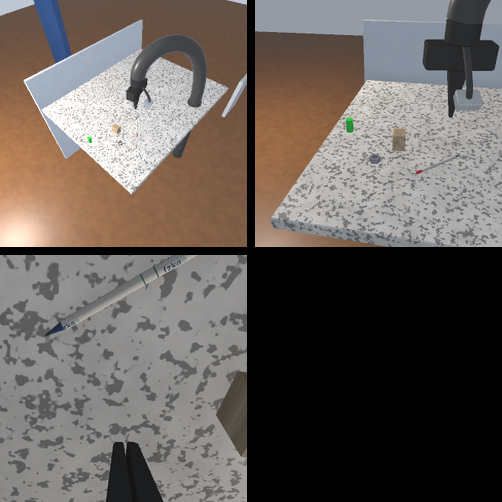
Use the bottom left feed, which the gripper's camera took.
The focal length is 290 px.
Which is the closer of the two, the pen @ (x=130, y=287) or point (x=93, y=450)?
Options: the pen @ (x=130, y=287) | point (x=93, y=450)
the pen @ (x=130, y=287)
Compared with point (x=218, y=285), is point (x=78, y=422) closer to the camera?
Options: Yes | No
No
Can you tell how far point (x=76, y=368) is from the camera?
Options: 42.5 centimetres | 85.0 centimetres | 21.3 centimetres
21.3 centimetres
I'm checking: point (x=52, y=282) further than 10 centimetres from the camera?
Options: No | Yes
Yes
point (x=151, y=362) further than 9 centimetres from cam
Options: Yes | No
Yes
Tell me how far into the scene point (x=179, y=280) sits, measured from the camera.
Options: 18.8 centimetres | 36.3 centimetres
18.8 centimetres
